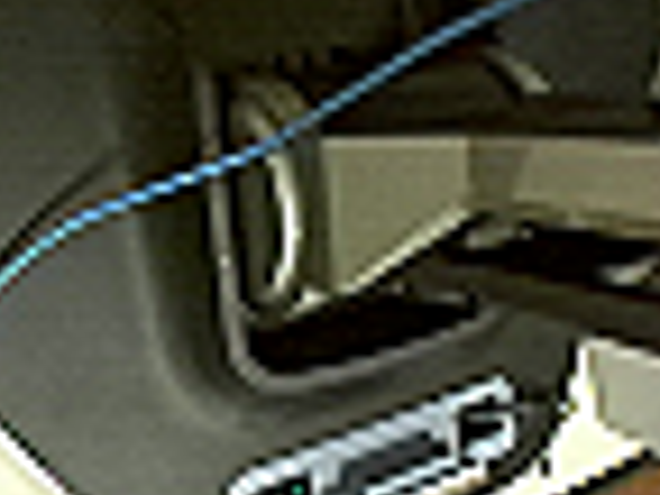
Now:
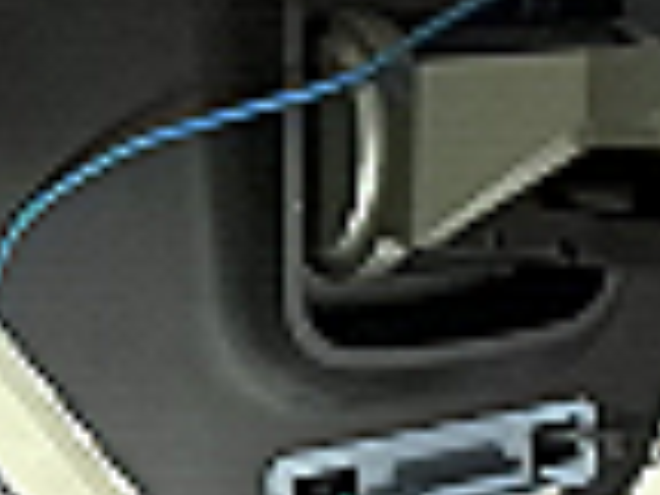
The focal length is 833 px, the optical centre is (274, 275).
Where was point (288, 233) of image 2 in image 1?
[222, 283]
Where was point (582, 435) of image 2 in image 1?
[501, 410]
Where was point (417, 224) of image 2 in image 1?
[335, 273]
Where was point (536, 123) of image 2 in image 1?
[427, 195]
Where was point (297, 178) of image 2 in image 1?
[224, 237]
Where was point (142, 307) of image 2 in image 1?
[95, 365]
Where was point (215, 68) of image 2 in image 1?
[137, 132]
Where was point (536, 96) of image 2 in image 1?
[422, 171]
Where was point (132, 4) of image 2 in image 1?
[51, 90]
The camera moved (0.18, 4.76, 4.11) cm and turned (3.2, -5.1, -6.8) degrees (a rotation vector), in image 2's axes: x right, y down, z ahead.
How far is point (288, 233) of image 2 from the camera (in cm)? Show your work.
In image 1: (222, 283)
Lens distortion: small
With the camera's turn undone = (222, 283) rotated by (-3.2, 5.1, 6.8) degrees = (293, 328)
Shift in y = 328 - 233 = 95 px
Pixels from centre = 328 - 275 = 53 px
Depth = (focal length × move down - pixels from centre × move ahead) / shift = (833 × 4.76 - 53 × 4.11) / 95 = (3965.08 - 217.83) / 95 = 3747.25 / 95 = 39.4 cm
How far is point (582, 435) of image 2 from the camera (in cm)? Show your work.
In image 1: (501, 410)
Lens distortion: small
With the camera's turn undone = (501, 410) rotated by (-3.2, 5.1, 6.8) degrees = (565, 494)
Shift in y = 494 - 435 = 59 px
Pixels from centre = 494 - 275 = 219 px
Depth = (focal length × move down - pixels from centre × move ahead) / shift = (833 × 4.76 - 219 × 4.11) / 59 = (3965.08 - 900.09) / 59 = 3064.99 / 59 = 51.9 cm
